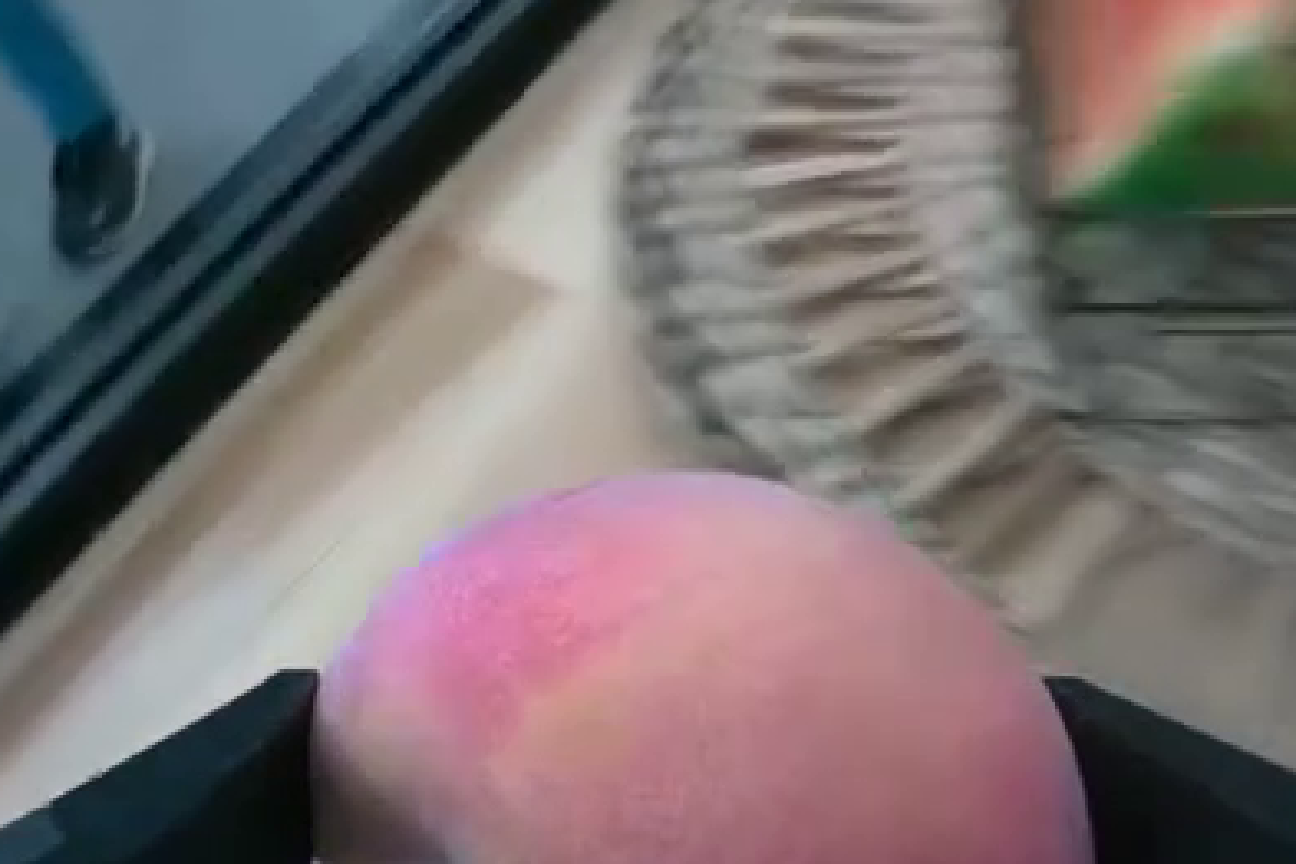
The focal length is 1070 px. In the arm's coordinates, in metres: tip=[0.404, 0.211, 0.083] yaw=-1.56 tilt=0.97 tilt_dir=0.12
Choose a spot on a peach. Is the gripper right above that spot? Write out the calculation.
Peach: pixel (710, 796)
Spot straight below the gripper: (685, 725)
Offset right in the picture ≈ 0.004 m
Offset up in the picture ≈ -0.018 m
Picture right, in the arm's axes = (cos(yaw), sin(yaw)) = (cos(-1.56), sin(-1.56)) = (0.011, -1.000)
Picture up, in the arm's axes = (-sin(yaw), cos(yaw)) = (1.000, 0.011)
Move = offset right × picture right + offset up × picture up = 0.004 × (0.011, -1.000) + (-0.018) × (1.000, 0.011) = (-0.018, -0.004) m
Target = tip + move = (0.404, 0.211) + (-0.018, -0.004) = (0.386, 0.207) m
Length of the move = √((-0.018)² + (-0.004)²) = 0.018 m
Lined up (within 0.02 m)? 0.018 < 0.02, so yes
